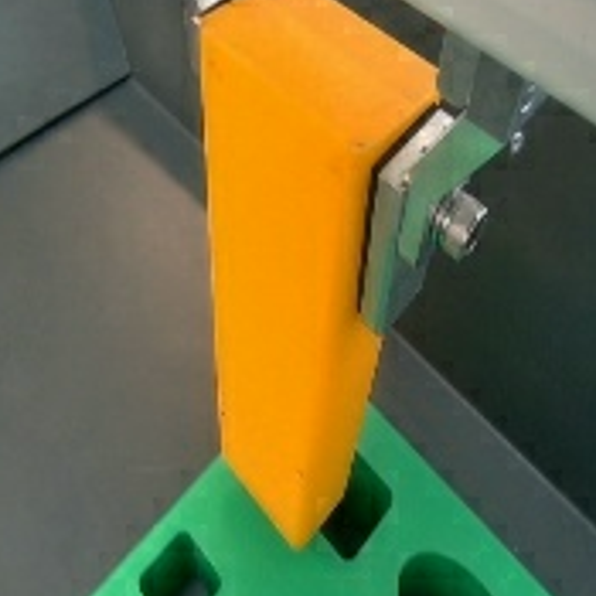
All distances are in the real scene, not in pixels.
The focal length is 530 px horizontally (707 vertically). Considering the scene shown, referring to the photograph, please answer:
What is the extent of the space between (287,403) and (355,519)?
5.66 inches

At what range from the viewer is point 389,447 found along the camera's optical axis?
258mm

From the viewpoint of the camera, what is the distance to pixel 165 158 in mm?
424

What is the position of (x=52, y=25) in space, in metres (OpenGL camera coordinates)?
(-0.202, 0.168, -0.436)

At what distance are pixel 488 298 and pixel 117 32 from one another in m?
0.356

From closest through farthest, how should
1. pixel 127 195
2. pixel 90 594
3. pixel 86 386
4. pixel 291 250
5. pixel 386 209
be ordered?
pixel 386 209 < pixel 291 250 < pixel 90 594 < pixel 86 386 < pixel 127 195

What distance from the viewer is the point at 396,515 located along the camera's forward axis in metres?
0.241

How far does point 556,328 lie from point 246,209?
0.698ft

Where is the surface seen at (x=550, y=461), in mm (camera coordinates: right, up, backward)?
(144, -71, -305)

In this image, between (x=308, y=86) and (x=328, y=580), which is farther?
(x=328, y=580)

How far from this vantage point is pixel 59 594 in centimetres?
25.9

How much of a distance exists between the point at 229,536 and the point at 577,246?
7.79 inches

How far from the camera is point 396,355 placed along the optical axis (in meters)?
0.344

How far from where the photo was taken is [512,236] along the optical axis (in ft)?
0.943

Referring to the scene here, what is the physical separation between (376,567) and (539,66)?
0.627 ft

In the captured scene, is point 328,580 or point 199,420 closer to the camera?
point 328,580

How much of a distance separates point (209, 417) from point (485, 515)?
16.3cm

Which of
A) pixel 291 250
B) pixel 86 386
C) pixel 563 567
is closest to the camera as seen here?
pixel 291 250

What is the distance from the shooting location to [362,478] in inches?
10.37

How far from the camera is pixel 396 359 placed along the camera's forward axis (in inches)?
13.49

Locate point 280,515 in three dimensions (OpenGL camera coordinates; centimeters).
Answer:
(-0.7, -6.5, -20.9)

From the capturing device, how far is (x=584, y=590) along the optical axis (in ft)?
0.914

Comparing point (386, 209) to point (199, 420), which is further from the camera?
point (199, 420)
